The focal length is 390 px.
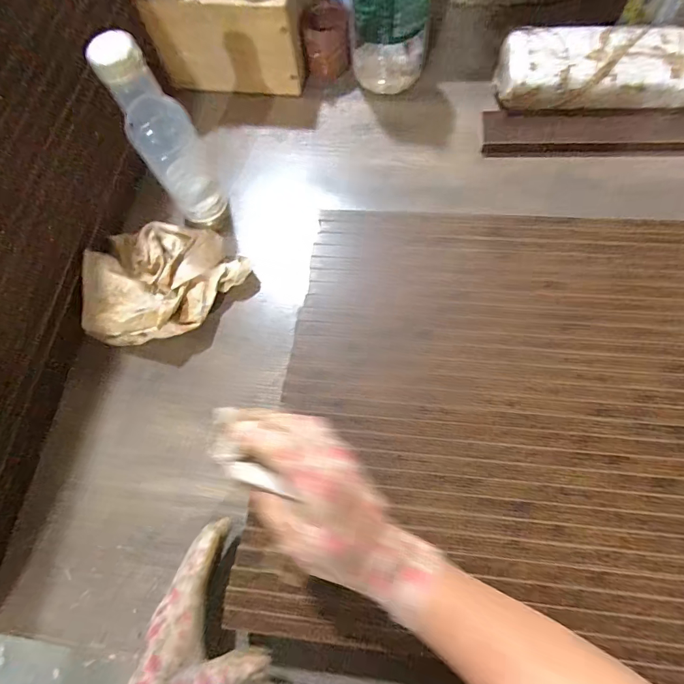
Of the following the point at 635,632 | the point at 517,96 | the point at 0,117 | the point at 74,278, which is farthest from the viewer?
the point at 517,96

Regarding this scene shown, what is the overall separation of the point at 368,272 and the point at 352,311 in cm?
4.9

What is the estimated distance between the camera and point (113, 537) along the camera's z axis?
0.41 metres

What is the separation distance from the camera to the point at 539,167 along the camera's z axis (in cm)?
52.8

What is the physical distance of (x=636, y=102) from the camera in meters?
0.51

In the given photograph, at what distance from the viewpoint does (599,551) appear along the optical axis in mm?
327

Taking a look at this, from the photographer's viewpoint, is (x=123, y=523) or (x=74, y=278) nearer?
(x=123, y=523)

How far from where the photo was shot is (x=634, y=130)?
0.52m

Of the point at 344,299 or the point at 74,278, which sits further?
the point at 74,278

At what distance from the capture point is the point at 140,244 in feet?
1.64

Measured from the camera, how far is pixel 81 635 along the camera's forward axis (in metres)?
0.39

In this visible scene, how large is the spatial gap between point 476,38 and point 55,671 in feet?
6.48

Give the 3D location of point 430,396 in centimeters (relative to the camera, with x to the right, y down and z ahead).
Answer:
(8.6, 5.3, 38.3)

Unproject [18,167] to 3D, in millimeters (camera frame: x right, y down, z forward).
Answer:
(-318, -172, 386)

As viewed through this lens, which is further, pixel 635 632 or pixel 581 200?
pixel 581 200

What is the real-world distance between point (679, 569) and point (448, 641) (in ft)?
0.71

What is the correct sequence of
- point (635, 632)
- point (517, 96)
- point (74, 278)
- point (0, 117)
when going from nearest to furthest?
1. point (635, 632)
2. point (0, 117)
3. point (74, 278)
4. point (517, 96)

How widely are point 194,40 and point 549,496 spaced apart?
713mm

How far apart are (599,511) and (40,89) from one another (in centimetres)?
67.4

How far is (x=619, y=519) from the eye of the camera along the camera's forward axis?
332mm

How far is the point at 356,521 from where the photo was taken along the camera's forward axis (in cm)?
26.8

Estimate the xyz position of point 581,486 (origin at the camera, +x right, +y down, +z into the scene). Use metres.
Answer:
(0.210, 0.127, 0.344)

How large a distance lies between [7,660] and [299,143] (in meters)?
1.68
